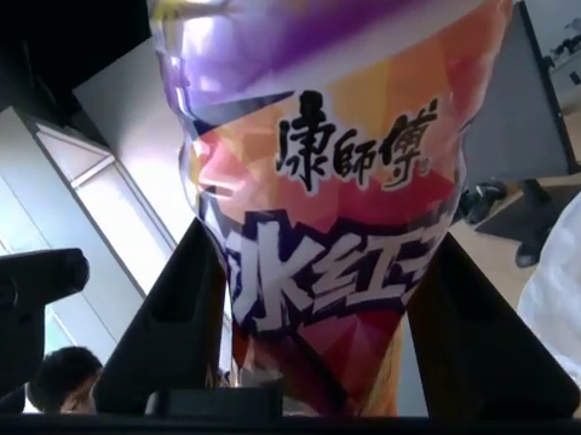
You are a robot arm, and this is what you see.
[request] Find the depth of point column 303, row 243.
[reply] ~7.1 centimeters
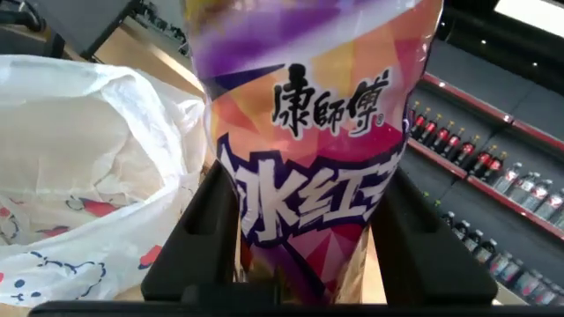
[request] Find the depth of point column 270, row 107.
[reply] ~6.3 centimeters
